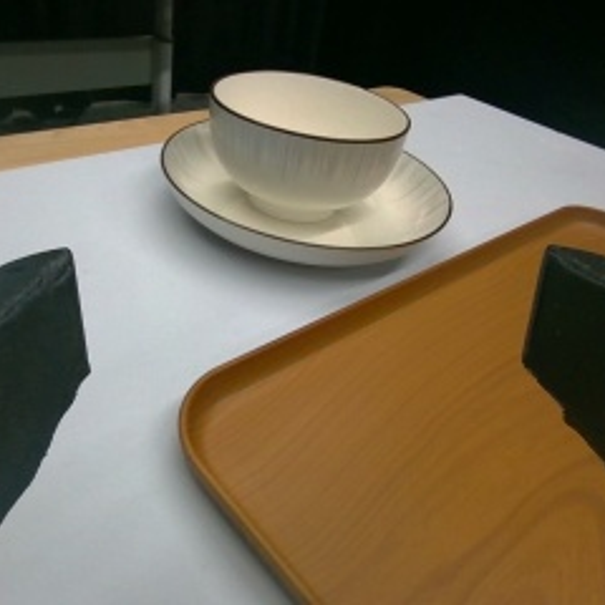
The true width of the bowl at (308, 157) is 4.0 inches.
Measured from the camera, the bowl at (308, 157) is 10.9 inches away.
